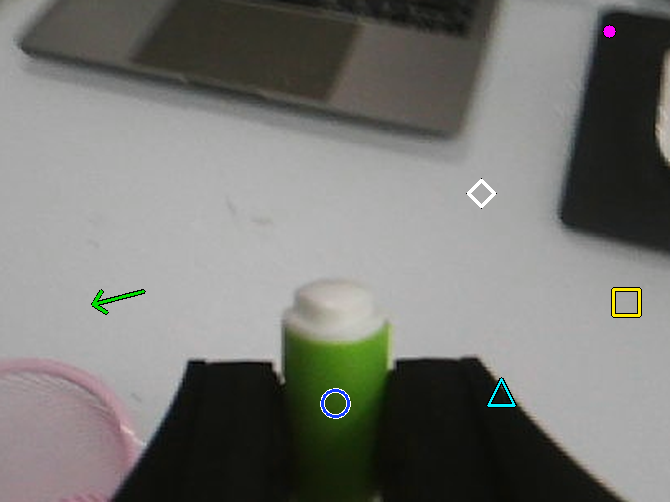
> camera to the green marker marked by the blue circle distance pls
10.9 cm or so.
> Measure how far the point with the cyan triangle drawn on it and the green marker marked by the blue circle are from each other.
Looks like 2.2 cm.
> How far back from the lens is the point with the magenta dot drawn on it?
Depth: 54.7 cm.
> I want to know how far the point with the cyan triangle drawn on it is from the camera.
It's 10.5 cm away.
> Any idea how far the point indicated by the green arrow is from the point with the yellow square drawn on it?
They're about 26.7 cm apart.
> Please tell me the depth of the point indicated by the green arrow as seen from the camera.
Around 41.4 cm.
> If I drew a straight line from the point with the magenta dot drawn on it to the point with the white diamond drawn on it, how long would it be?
17.9 cm
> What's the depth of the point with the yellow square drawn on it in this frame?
40.8 cm.
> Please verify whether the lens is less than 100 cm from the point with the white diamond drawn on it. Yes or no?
yes
